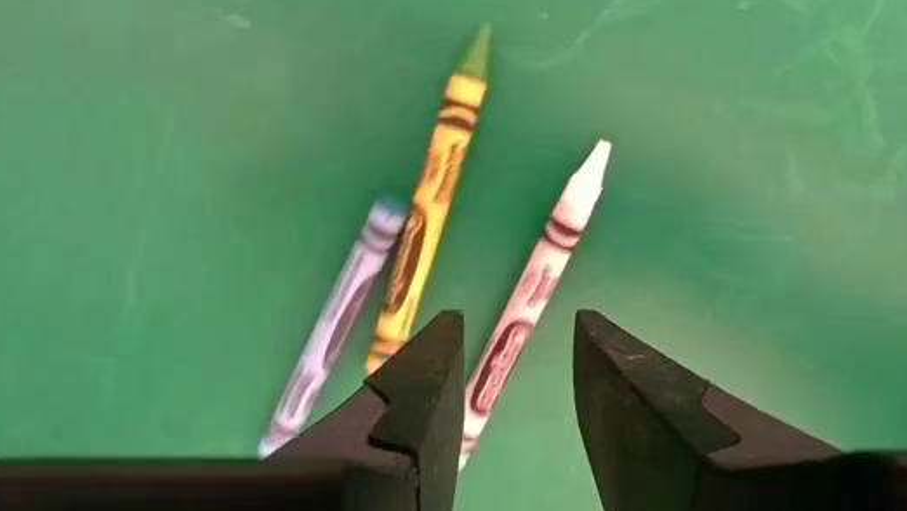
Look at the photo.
The yellow crayon at pixel (431, 199) lies ahead of the gripper tips, along the gripper axis, by 1.3 inches.
Seen from the wrist camera, the yellow crayon at pixel (431, 199) is offset from the fingertips by 0.8 inches to the left.
Measured at the fingertips, my distance to the pale crayon at pixel (536, 310) is 1.3 inches.
